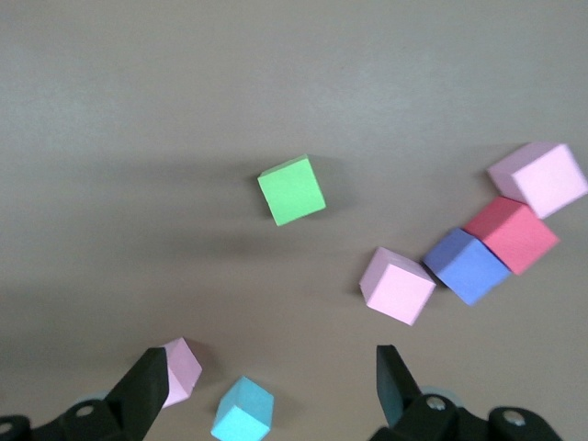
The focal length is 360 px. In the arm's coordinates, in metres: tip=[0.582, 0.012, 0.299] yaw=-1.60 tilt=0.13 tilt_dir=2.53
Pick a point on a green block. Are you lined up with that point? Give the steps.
Green block: pixel (290, 188)
Where the gripper would land: (302, 215)
Offset right in the image ≈ -0.010 m
Offset up in the image ≈ 0.043 m
Image right, in the arm's axes = (cos(yaw), sin(yaw)) = (cos(-1.60), sin(-1.60)) = (-0.029, -1.000)
Image up, in the arm's axes = (-sin(yaw), cos(yaw)) = (1.000, -0.029)
Move = offset right × image right + offset up × image up = -0.010 × (-0.029, -1.000) + 0.043 × (1.000, -0.029) = (0.043, 0.009) m
Goal = tip + move = (0.582, 0.012) + (0.043, 0.009) = (0.625, 0.021) m
Length of the move = √(0.043² + 0.009²) = 0.044 m
Lined up (within 0.02 m)? 0.044 ≥ 0.02, so no
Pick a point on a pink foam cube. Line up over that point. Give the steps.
Pink foam cube: pixel (507, 225)
Where the gripper would land: (302, 215)
Offset right in the image ≈ 0.231 m
Offset up in the image ≈ 0.000 m
Image right, in the arm's axes = (cos(yaw), sin(yaw)) = (cos(-1.60), sin(-1.60)) = (-0.029, -1.000)
Image up, in the arm's axes = (-sin(yaw), cos(yaw)) = (1.000, -0.029)
Move = offset right × image right + offset up × image up = 0.231 × (-0.029, -1.000) + 0.000 × (1.000, -0.029) = (-0.007, -0.231) m
Goal = tip + move = (0.582, 0.012) + (-0.007, -0.231) = (0.575, -0.219) m
Length of the move = √((-0.007)² + (-0.231)²) = 0.231 m
Already lined up (within 0.02 m)? 0.231 ≥ 0.02, so no
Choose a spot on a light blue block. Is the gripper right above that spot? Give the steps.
Light blue block: pixel (245, 409)
Where the gripper would land: (302, 215)
Offset right in the image ≈ -0.077 m
Offset up in the image ≈ -0.253 m
Image right, in the arm's axes = (cos(yaw), sin(yaw)) = (cos(-1.60), sin(-1.60)) = (-0.029, -1.000)
Image up, in the arm's axes = (-sin(yaw), cos(yaw)) = (1.000, -0.029)
Move = offset right × image right + offset up × image up = -0.077 × (-0.029, -1.000) + (-0.253) × (1.000, -0.029) = (-0.251, 0.084) m
Goal = tip + move = (0.582, 0.012) + (-0.251, 0.084) = (0.331, 0.096) m
Length of the move = √((-0.251)² + 0.084²) = 0.265 m
Lined up (within 0.02 m)? 0.265 ≥ 0.02, so no
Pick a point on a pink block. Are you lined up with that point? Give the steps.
Pink block: pixel (542, 176)
Where the gripper would land: (302, 215)
Offset right in the image ≈ 0.264 m
Offset up in the image ≈ 0.054 m
Image right, in the arm's axes = (cos(yaw), sin(yaw)) = (cos(-1.60), sin(-1.60)) = (-0.029, -1.000)
Image up, in the arm's axes = (-sin(yaw), cos(yaw)) = (1.000, -0.029)
Move = offset right × image right + offset up × image up = 0.264 × (-0.029, -1.000) + 0.054 × (1.000, -0.029) = (0.046, -0.266) m
Goal = tip + move = (0.582, 0.012) + (0.046, -0.266) = (0.628, -0.254) m
Length of the move = √(0.046² + (-0.266)²) = 0.270 m
Lined up (within 0.02 m)? 0.270 ≥ 0.02, so no
